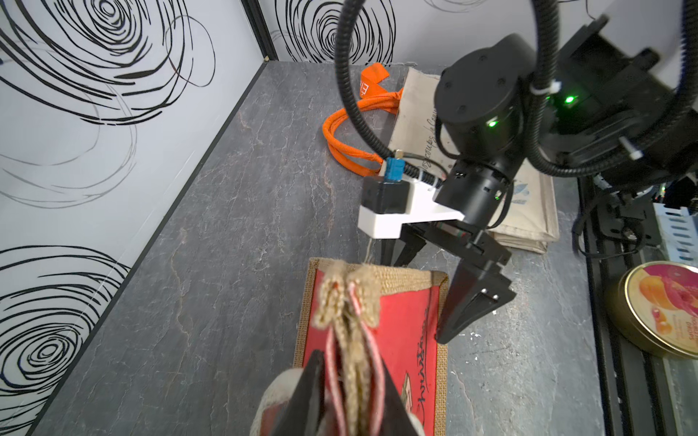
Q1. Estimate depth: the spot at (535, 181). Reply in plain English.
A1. From the lens, the spot at (535, 181) is about 37.9 cm away.

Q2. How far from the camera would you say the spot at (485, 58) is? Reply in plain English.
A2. The camera is separated from the spot at (485, 58) by 18.0 cm.

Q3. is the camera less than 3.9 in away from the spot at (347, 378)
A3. yes

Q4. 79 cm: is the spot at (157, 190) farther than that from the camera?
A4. no

